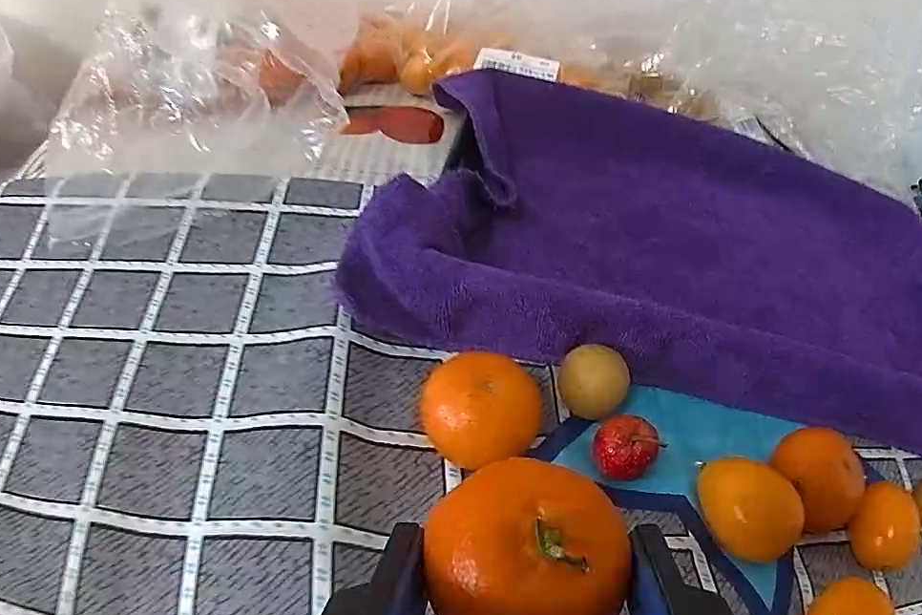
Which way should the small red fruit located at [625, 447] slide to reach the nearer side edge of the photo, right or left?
Right.
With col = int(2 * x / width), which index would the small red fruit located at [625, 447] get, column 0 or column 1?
Column 1.
